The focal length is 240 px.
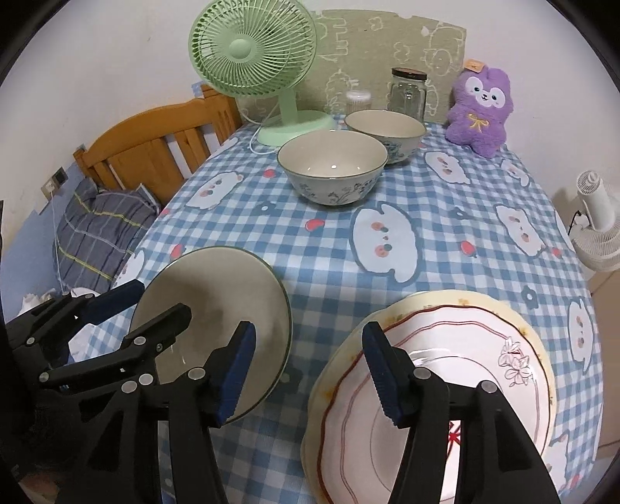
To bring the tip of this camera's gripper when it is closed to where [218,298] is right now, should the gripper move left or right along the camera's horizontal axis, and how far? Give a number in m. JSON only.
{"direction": "left", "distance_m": 0.070}

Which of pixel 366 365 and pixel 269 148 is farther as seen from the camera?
pixel 269 148

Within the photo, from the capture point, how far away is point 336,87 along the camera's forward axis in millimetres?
438

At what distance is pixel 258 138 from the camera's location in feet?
1.438

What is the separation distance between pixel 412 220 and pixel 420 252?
49mm

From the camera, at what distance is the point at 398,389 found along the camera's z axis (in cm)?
7.0

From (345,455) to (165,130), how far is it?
839 mm

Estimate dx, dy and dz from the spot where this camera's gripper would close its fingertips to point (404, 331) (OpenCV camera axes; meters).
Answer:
(0.061, 0.005, 0.012)

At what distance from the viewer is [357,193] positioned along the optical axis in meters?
0.245

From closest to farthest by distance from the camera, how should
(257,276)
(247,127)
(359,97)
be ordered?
(257,276) → (359,97) → (247,127)

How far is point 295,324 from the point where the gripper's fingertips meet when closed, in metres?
0.082

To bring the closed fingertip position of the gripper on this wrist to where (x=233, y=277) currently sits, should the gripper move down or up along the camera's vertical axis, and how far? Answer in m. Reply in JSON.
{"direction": "up", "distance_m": 0.028}

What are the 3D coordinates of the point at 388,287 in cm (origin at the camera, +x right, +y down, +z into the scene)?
(7.7, 2.0, 21.7)

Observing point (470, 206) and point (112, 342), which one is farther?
point (470, 206)

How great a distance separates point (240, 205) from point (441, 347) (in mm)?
294

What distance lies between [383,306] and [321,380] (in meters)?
0.097

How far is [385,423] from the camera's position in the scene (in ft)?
0.414

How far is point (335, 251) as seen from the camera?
0.818 feet

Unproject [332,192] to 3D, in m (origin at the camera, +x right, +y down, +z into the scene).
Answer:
(0.025, -0.075, 0.236)

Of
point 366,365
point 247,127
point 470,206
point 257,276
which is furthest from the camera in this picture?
point 247,127

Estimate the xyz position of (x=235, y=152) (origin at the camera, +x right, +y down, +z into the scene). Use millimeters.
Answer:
(-144, -227, 421)

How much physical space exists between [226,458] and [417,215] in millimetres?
324

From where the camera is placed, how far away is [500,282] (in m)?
0.202

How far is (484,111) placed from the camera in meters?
0.293

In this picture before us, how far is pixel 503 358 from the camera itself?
12.6cm

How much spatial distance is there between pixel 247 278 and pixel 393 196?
228 millimetres

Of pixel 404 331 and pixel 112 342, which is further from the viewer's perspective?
pixel 112 342
